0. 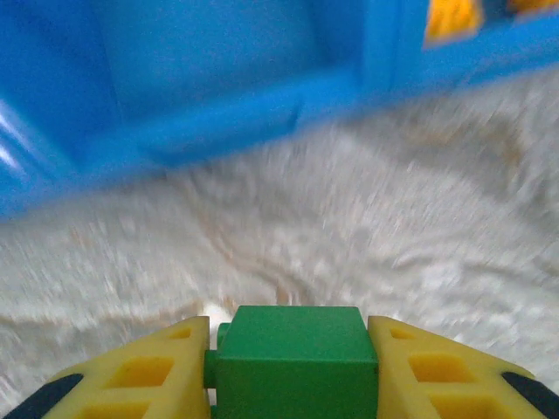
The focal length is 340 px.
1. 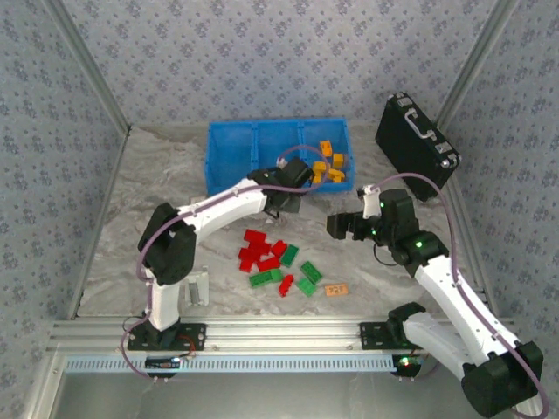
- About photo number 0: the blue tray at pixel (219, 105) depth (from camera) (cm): 14.9
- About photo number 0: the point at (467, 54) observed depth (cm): 14.6
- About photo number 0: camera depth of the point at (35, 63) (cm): 13.8
